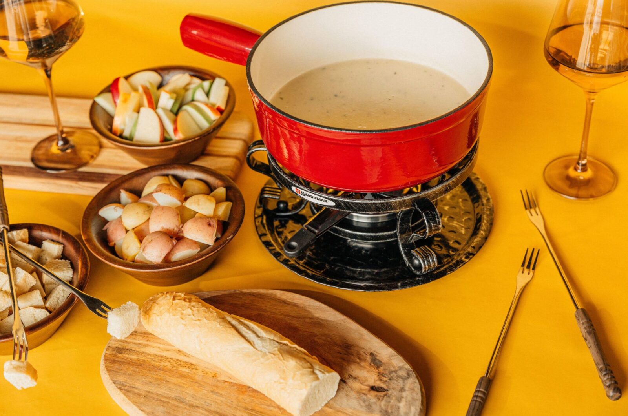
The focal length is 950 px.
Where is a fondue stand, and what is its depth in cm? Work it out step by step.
Position in the image: (373, 227)
Endpoints: (256, 225), (490, 229)
Size in pixels = √((490 - 256)² + (229 - 225)²) = 234 px
Real size ≈ 22.9 cm
Depth = focal length · real size / size in pixels = 950 · 22.9 / 234 = 93.0 cm
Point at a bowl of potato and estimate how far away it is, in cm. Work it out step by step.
Position in the image: (164, 222)
Endpoints: (83, 238), (243, 206)
Size in pixels = √((243 - 83)² + (238 - 206)²) = 163 px
Real size ≈ 15.9 cm
Depth = focal length · real size / size in pixels = 950 · 15.9 / 163 = 92.7 cm
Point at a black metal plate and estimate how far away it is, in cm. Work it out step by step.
Position in the image: (381, 256)
Endpoints: (272, 254), (488, 232)
Size in pixels = √((488 - 272)² + (254 - 232)²) = 217 px
Real size ≈ 21.6 cm
Depth = focal length · real size / size in pixels = 950 · 21.6 / 217 = 94.6 cm
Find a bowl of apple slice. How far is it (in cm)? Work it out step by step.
Position in the image: (163, 112)
Endpoints: (90, 121), (235, 103)
Size in pixels = √((235 - 90)² + (121 - 103)²) = 146 px
Real size ≈ 16.5 cm
Depth = focal length · real size / size in pixels = 950 · 16.5 / 146 = 107.4 cm
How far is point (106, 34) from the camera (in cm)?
137.2
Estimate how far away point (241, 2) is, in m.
1.281
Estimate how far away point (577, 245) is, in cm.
95.9
